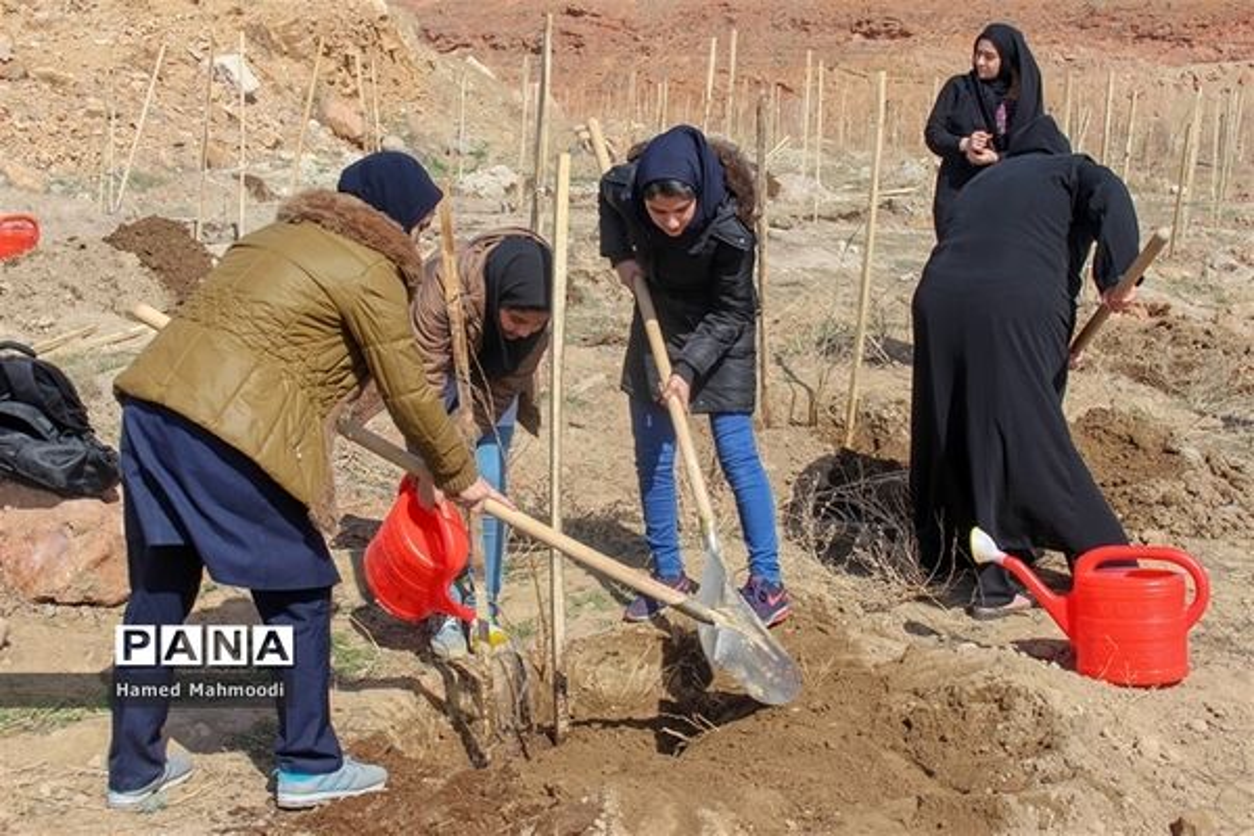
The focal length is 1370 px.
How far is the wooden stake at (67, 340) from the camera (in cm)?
707.0
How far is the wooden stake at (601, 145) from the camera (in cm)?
400.4
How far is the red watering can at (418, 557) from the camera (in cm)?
349.6
